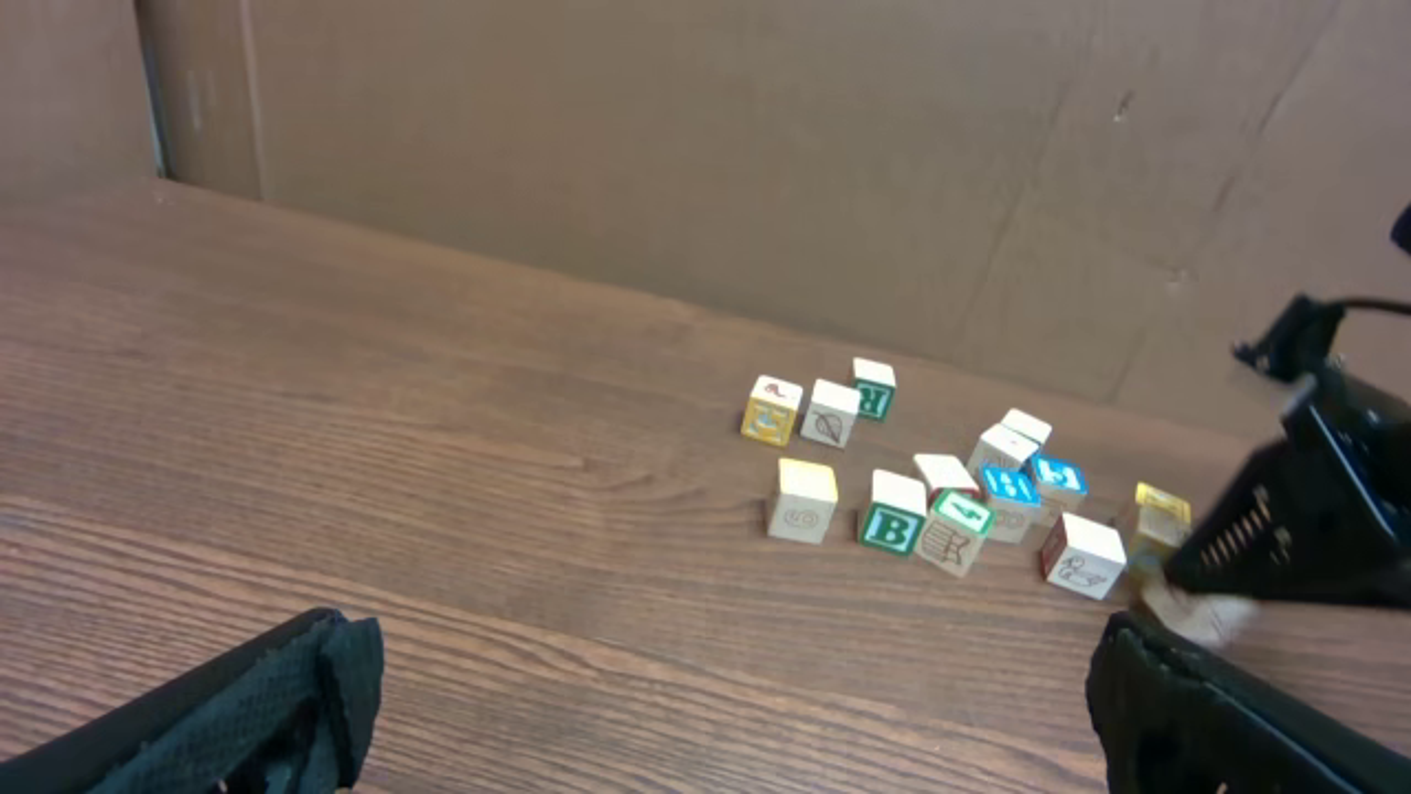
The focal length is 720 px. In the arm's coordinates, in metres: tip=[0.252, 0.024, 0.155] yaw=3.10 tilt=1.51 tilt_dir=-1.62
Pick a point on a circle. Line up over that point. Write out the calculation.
Circle: pixel (1160, 514)
Where the gripper would land: below the picture
Gap right in the picture ~ 0.301 m
Gap up in the picture ~ 0.266 m
Picture right, in the arm's axes = (cos(yaw), sin(yaw)) = (cos(3.10), sin(3.10)) = (-0.999, 0.042)
Picture up, in the arm's axes = (-sin(yaw), cos(yaw)) = (-0.042, -0.999)
Move = gap right * picture right + gap up * picture up = 0.301 * (-0.999, 0.042) + 0.266 * (-0.042, -0.999) = (-0.312, -0.253) m
Goal = tip + move = (0.252, 0.024) + (-0.312, -0.253) = (-0.060, -0.229) m
Distance to move = sqrt((-0.312)**2 + (-0.253)**2) = 0.402 m
Already lined up (within 0.02 m)? 0.402 >= 0.02, so no
